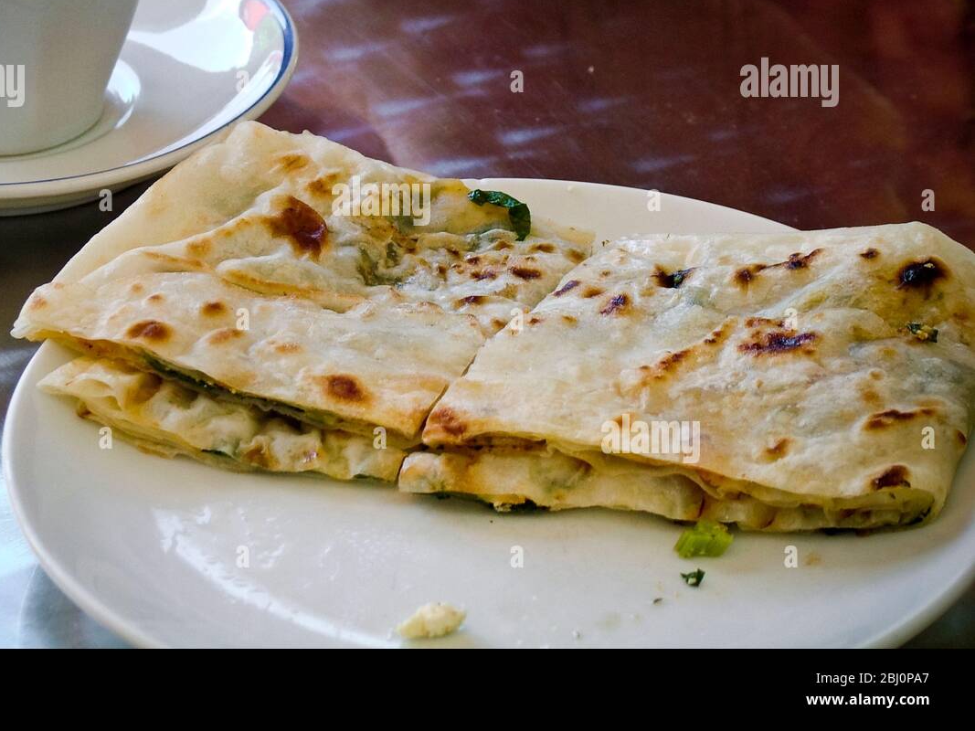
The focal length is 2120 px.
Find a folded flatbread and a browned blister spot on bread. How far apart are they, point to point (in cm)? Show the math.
Folded flatbread: at (304, 284), depth ~ 36.5 cm
Browned blister spot on bread: at (778, 343), depth ~ 34.5 cm
Gap in the image plane ~ 7.9 cm
Depth gap = 36.5 - 34.5 = 2.0 cm
Total distance = sqrt(gap in the image plane**2 + depth gap**2) = sqrt(7.9**2 + 2.0**2) = 8.1 cm
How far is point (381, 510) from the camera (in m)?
0.33
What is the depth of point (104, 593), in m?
0.31
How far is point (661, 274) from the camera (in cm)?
36.6
